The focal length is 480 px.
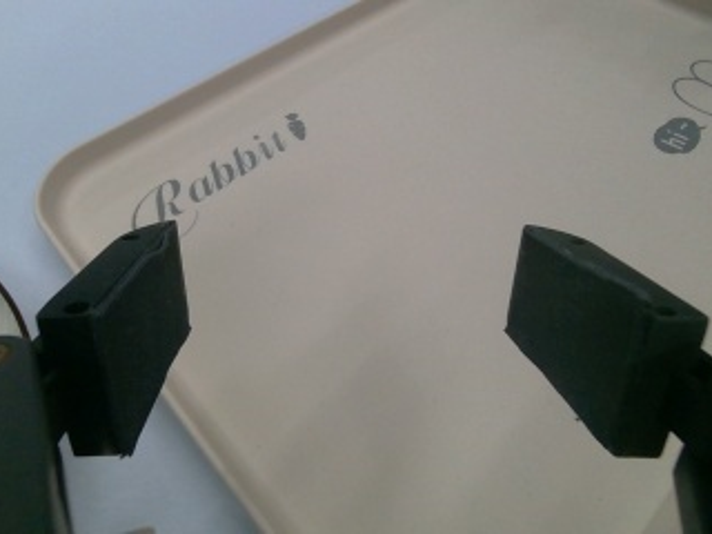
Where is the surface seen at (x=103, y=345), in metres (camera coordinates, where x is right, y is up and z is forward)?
(-0.039, -0.012, 0.071)

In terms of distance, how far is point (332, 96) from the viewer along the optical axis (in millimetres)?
258

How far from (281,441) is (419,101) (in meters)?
0.187

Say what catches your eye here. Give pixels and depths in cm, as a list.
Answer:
- tray (423, 167): 23.4 cm

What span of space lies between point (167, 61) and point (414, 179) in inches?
6.46

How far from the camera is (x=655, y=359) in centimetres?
7.9

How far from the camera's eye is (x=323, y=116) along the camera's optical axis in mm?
250

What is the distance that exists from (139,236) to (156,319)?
1.8 cm

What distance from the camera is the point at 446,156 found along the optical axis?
0.785ft

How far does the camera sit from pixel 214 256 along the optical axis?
0.656 feet

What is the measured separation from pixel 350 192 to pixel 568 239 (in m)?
0.133

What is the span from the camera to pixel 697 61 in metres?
0.291

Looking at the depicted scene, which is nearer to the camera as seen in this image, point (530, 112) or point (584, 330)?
point (584, 330)

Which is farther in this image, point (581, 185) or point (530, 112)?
point (530, 112)

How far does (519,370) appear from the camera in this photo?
0.599 ft

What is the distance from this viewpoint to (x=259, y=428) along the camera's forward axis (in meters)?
0.164

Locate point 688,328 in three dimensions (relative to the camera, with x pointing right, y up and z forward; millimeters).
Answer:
(50, -9, 77)

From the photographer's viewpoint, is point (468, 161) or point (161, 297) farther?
point (468, 161)
